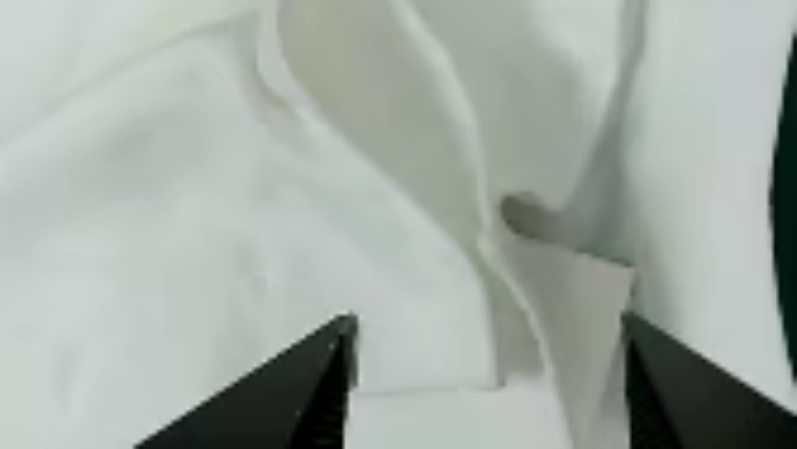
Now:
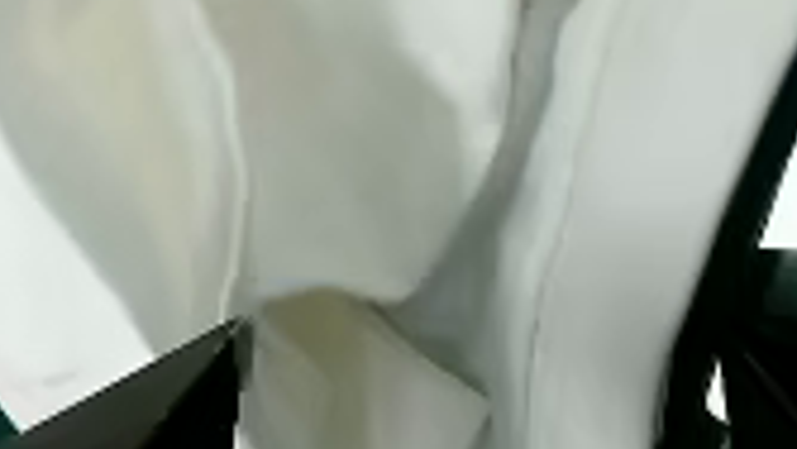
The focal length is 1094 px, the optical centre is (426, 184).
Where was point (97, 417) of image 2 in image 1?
on the gripper
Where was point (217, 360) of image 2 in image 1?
on the gripper
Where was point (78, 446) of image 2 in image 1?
on the gripper
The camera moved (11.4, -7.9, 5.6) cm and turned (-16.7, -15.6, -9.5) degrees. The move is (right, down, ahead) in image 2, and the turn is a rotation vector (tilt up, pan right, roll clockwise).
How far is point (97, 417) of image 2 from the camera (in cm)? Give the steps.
Same point in image 1: it moves with the camera, so can't triangulate
Depth ≈ 12.8 cm
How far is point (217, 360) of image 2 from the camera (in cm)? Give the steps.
Same point in image 1: it moves with the camera, so can't triangulate
Depth ≈ 15.1 cm
